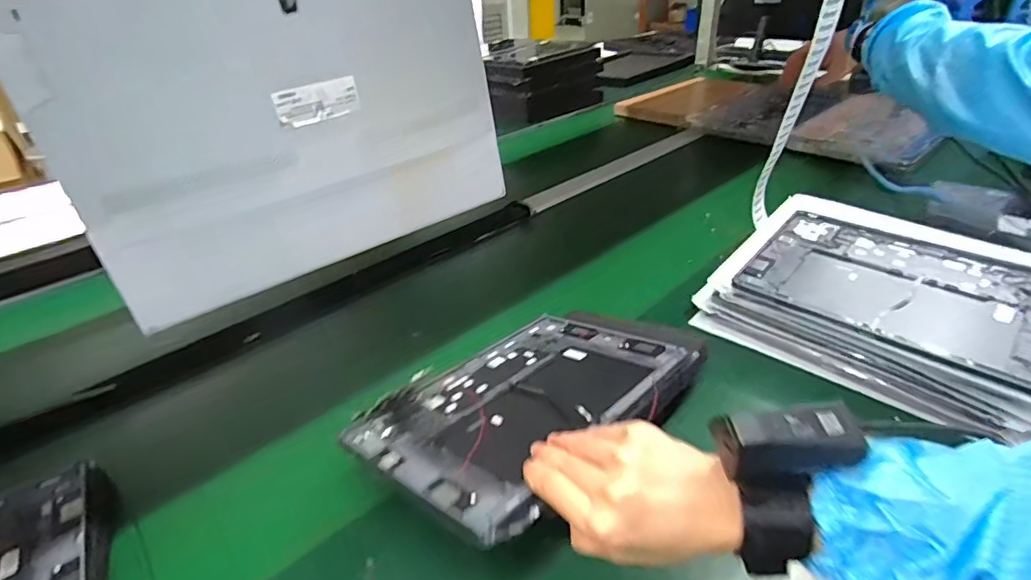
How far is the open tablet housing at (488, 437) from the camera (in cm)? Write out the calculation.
Edges: (432, 516), (669, 326)
Actual size ≈ 25.2 cm
Apparent size = sqrt((669 - 432)^2 + (516 - 326)^2) = 304 px
Focal length ≈ 530 px
Distance = focal length * actual size / apparent size = 530 * 25.2 / 304 = 43.9 cm
